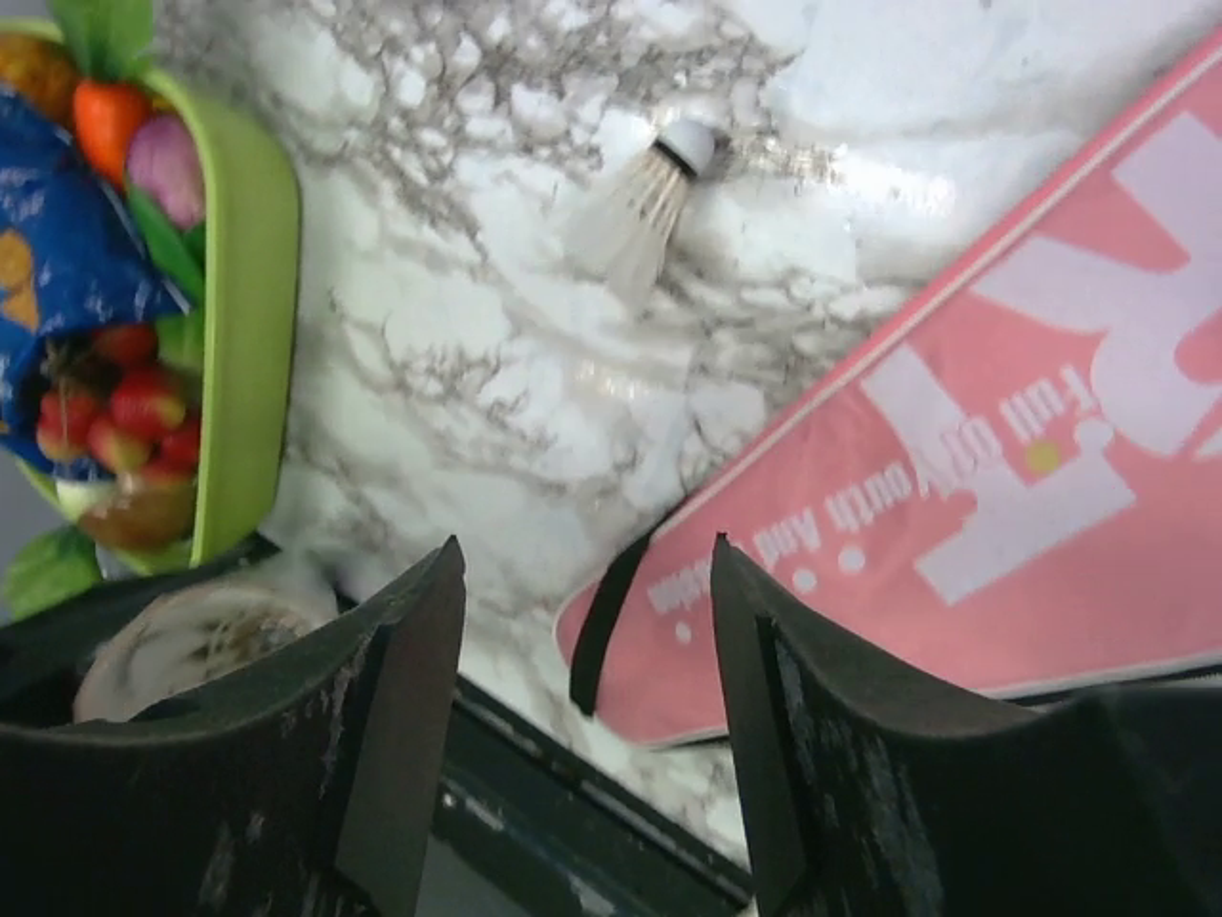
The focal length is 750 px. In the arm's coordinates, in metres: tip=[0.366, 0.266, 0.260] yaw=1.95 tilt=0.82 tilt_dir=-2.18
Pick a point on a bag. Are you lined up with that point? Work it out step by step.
Bag: at (986, 497)
Spot straight below the gripper: (846, 414)
Offset right in the image: about 0.060 m
Offset up in the image: about -0.028 m
Image right, in the arm's axes = (cos(yaw), sin(yaw)) = (cos(1.95), sin(1.95)) = (-0.370, 0.929)
Image up, in the arm's axes = (-sin(yaw), cos(yaw)) = (-0.929, -0.370)
Move = offset right * image right + offset up * image up = 0.060 * (-0.370, 0.929) + (-0.028) * (-0.929, -0.370) = (0.004, 0.066) m
Target = tip + move = (0.366, 0.266) + (0.004, 0.066) = (0.370, 0.332) m
Length of the move = sqrt(0.004^2 + 0.066^2) = 0.066 m
Lined up (within 0.02 m)? 0.066 >= 0.02, so no
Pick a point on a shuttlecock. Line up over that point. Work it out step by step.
Shuttlecock: at (617, 237)
Spot straight below the gripper: (846, 414)
Offset right in the image: about -0.098 m
Offset up in the image: about 0.078 m
Image right, in the arm's axes = (cos(yaw), sin(yaw)) = (cos(1.95), sin(1.95)) = (-0.370, 0.929)
Image up, in the arm's axes = (-sin(yaw), cos(yaw)) = (-0.929, -0.370)
Move = offset right * image right + offset up * image up = -0.098 * (-0.370, 0.929) + 0.078 * (-0.929, -0.370) = (-0.036, -0.120) m
Target = tip + move = (0.366, 0.266) + (-0.036, -0.120) = (0.330, 0.146) m
Length of the move = sqrt((-0.036)^2 + (-0.120)^2) = 0.125 m
Lined up already (within 0.02 m)? 0.125 >= 0.02, so no
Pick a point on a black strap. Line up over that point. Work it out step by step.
Black strap: at (600, 621)
Spot straight below the gripper: (846, 414)
Offset right in the image: about -0.129 m
Offset up in the image: about -0.125 m
Image right, in the arm's axes = (cos(yaw), sin(yaw)) = (cos(1.95), sin(1.95)) = (-0.370, 0.929)
Image up, in the arm's axes = (-sin(yaw), cos(yaw)) = (-0.929, -0.370)
Move = offset right * image right + offset up * image up = -0.129 * (-0.370, 0.929) + (-0.125) * (-0.929, -0.370) = (0.164, -0.074) m
Target = tip + move = (0.366, 0.266) + (0.164, -0.074) = (0.530, 0.192) m
Length of the move = sqrt(0.164^2 + (-0.074)^2) = 0.180 m
Lined up already (within 0.02 m)? 0.180 >= 0.02, so no
